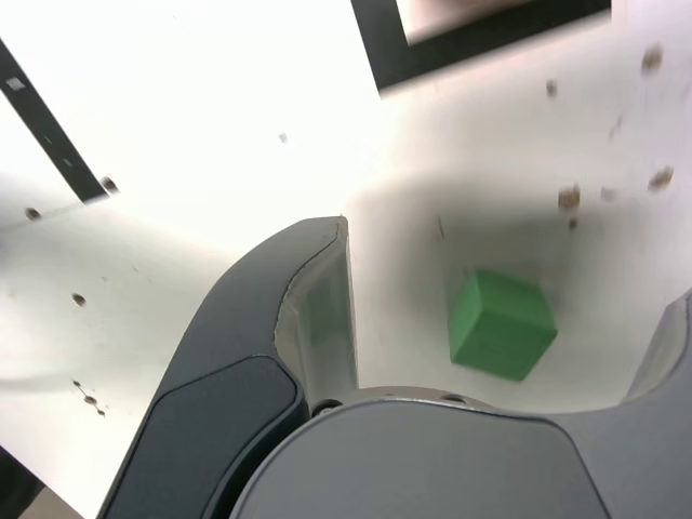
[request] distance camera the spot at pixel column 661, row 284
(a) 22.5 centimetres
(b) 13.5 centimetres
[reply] (a)
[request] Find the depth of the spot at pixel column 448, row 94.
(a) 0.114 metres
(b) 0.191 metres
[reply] (b)
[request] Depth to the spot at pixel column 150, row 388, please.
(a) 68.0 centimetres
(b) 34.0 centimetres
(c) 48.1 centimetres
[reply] (b)
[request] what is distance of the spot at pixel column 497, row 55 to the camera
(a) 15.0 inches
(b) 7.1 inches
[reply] (b)
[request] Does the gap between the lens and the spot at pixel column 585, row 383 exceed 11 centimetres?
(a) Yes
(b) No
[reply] (a)
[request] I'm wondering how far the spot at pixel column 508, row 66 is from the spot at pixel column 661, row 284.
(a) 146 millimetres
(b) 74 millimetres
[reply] (a)
